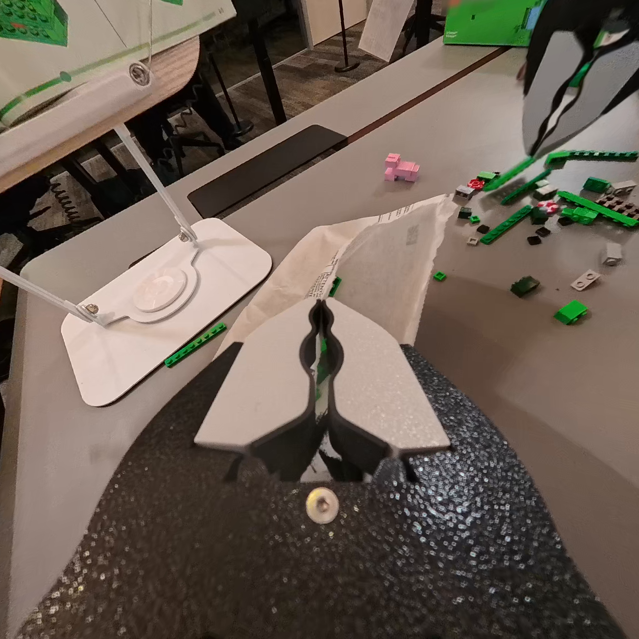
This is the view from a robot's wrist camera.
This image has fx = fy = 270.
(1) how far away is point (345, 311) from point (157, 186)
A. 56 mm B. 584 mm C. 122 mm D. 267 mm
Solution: D. 267 mm
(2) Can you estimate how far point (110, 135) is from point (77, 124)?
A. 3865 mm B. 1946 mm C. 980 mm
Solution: A. 3865 mm
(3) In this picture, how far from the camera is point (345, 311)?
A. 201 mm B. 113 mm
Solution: B. 113 mm
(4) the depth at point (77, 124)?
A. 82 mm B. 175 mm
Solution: B. 175 mm
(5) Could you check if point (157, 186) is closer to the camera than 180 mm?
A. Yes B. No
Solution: B. No
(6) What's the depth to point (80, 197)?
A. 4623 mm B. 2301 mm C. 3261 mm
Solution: B. 2301 mm
